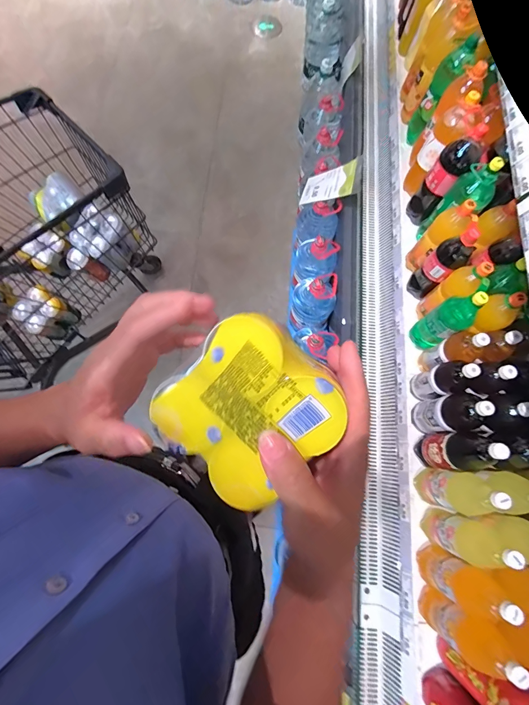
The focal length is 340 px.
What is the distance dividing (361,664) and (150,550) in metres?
0.887

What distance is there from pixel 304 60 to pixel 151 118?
30.46 inches

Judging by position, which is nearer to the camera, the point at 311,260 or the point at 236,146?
the point at 311,260

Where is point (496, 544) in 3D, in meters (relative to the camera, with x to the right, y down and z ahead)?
(0.483, 0.400, 0.711)

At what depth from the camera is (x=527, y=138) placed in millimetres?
724

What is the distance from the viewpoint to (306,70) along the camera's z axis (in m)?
1.616

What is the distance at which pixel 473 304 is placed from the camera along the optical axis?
30.56 inches

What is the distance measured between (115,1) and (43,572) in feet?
8.789

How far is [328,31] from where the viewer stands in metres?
1.465

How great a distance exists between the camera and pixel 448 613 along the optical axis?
2.344 feet

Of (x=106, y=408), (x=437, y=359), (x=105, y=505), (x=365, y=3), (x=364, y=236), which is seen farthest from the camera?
(x=365, y=3)

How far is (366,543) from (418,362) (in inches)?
20.99

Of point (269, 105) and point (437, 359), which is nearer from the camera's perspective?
point (437, 359)

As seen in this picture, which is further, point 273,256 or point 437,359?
point 273,256

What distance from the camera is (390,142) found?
3.964 feet

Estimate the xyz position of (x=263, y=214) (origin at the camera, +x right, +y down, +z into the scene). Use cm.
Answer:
(-0.4, -62.3, 154.1)

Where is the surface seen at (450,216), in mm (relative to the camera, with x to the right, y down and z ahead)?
(482, -352, 885)

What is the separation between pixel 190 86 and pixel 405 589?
81.13 inches

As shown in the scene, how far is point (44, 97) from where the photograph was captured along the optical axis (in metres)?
0.768

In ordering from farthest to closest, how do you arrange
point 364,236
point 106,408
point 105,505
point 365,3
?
point 365,3, point 364,236, point 105,505, point 106,408

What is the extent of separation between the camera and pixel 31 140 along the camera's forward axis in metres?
0.852

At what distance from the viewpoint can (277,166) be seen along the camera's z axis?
1455mm

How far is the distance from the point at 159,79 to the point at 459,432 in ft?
6.186
